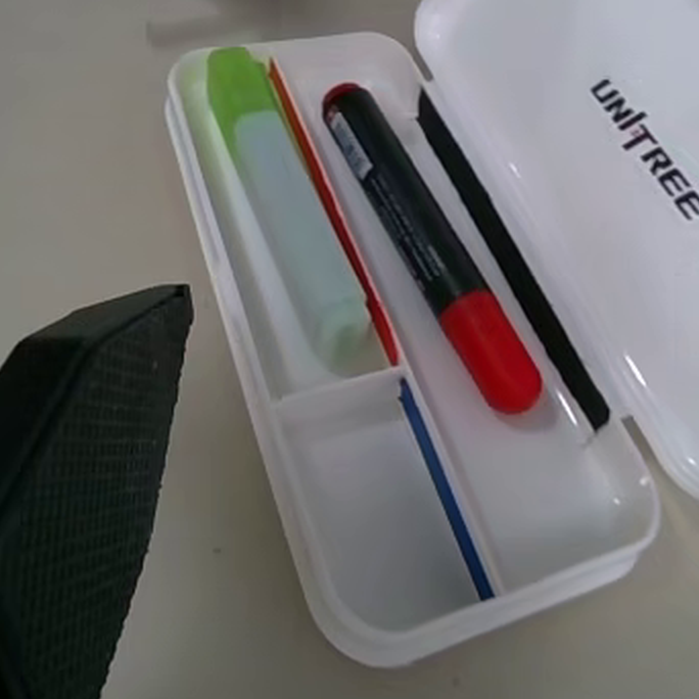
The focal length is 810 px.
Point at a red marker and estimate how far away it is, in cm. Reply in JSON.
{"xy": [430, 244], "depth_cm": 24.2}
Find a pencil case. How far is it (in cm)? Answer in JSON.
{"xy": [375, 620], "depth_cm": 19.2}
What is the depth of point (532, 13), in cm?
28.3
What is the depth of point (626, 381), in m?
0.236
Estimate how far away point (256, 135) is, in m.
0.254
